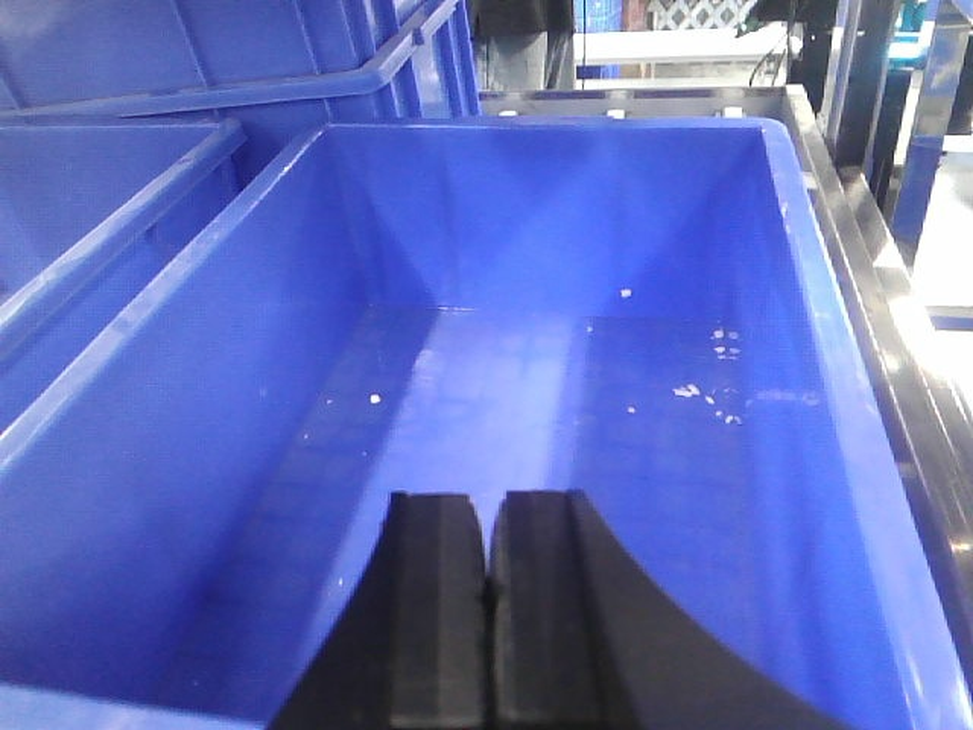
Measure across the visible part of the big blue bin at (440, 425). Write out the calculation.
Real size: about 35.7 cm
Edge pixels: (12, 425), (881, 425)
Size in pixels = 881 - 12 = 869 px
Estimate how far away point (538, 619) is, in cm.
9.0
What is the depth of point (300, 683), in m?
0.075
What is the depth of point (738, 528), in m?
0.456
